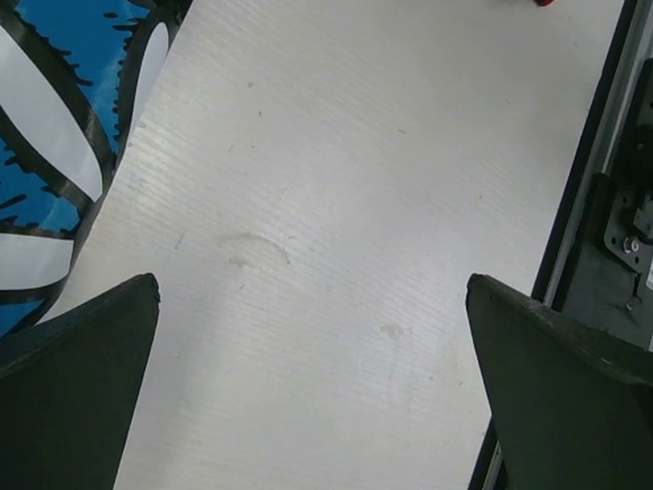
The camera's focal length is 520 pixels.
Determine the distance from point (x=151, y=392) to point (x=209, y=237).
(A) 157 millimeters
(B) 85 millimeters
(B)
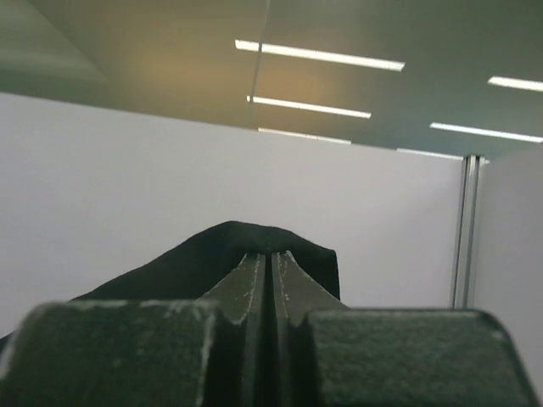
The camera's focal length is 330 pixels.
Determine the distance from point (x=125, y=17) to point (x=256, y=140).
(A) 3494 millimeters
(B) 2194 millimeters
(B)
